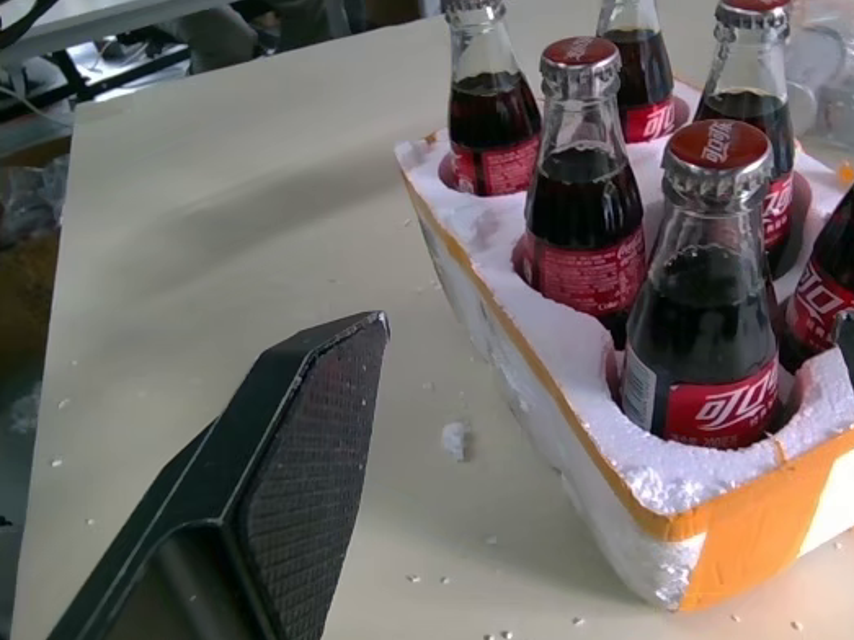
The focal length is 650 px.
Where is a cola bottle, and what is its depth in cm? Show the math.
Pixel: (702, 342)
Opposite edges: (645, 284), (769, 284)
Size in the image = 769 - 645 = 124 px
Actual size: about 3.7 cm
Depth = focal length * actual size / size in the image = 650 * 3.7 / 124 = 19.4 cm
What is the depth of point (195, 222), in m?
0.507
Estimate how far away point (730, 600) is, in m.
0.255
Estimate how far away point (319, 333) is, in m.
0.085
